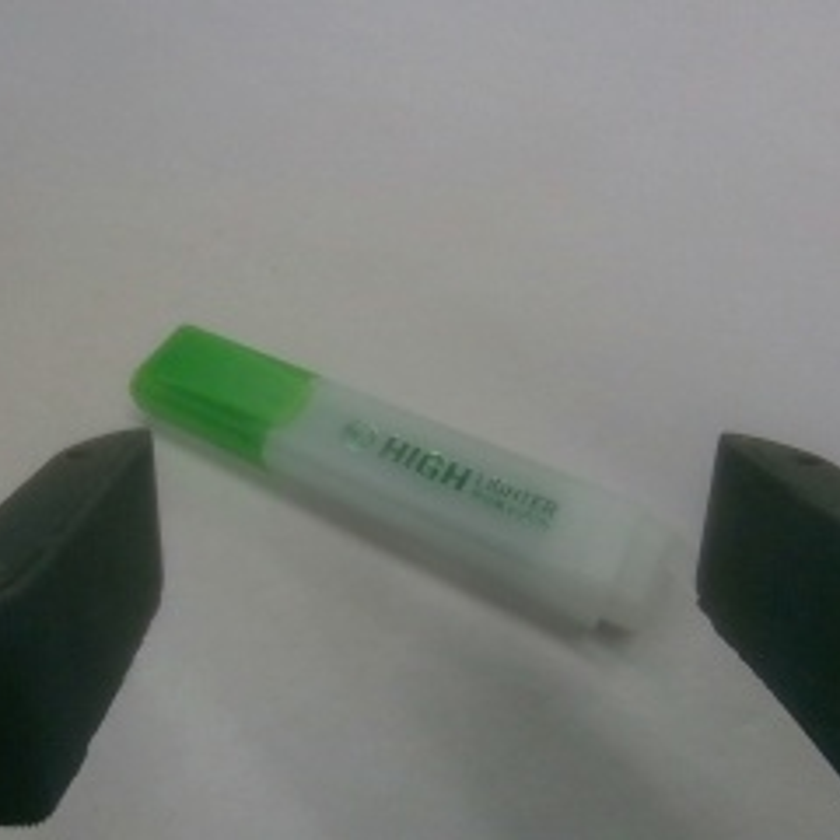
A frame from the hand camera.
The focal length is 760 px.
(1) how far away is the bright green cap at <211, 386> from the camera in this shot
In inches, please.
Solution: 6.5 inches.
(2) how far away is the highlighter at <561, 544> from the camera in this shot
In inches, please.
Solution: 5.4 inches.
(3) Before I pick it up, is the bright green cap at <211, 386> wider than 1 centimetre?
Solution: Yep.
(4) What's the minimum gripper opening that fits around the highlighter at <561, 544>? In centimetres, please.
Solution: 2.3 centimetres.
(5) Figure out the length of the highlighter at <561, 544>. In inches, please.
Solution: 4.7 inches.
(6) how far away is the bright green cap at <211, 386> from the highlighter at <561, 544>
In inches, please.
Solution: 3.2 inches.
